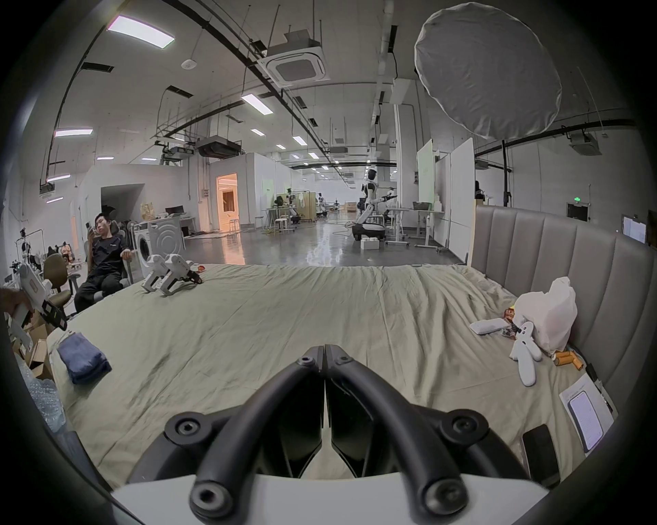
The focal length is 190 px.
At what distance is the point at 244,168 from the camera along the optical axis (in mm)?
6180

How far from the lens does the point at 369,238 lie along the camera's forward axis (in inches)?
138.10

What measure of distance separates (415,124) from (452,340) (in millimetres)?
6408

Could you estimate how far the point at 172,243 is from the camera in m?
2.134

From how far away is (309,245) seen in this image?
4.032 m

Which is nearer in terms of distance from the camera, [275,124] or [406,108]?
[406,108]

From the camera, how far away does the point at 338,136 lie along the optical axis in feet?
21.915

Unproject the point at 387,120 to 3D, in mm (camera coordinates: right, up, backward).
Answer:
(2014, 4929, -5337)

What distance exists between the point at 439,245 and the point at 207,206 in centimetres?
782.2

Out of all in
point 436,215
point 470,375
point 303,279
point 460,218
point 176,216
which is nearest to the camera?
point 470,375

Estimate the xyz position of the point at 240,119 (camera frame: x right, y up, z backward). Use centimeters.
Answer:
(-314.6, 514.9, -524.1)

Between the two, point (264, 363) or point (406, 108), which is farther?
point (406, 108)

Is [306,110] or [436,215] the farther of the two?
[306,110]

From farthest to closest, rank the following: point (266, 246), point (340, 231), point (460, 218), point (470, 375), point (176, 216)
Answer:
point (340, 231), point (266, 246), point (460, 218), point (176, 216), point (470, 375)

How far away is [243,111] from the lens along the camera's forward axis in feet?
15.918

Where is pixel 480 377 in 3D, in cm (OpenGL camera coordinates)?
(32.3, -24.4, -28.1)

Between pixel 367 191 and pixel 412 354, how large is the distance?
12.558 ft

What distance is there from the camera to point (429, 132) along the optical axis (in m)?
4.511

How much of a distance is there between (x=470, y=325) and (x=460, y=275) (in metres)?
0.438

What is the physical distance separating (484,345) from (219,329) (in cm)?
73.5

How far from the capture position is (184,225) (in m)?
5.924

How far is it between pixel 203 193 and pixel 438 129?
28.887 feet

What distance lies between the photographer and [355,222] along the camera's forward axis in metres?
4.162
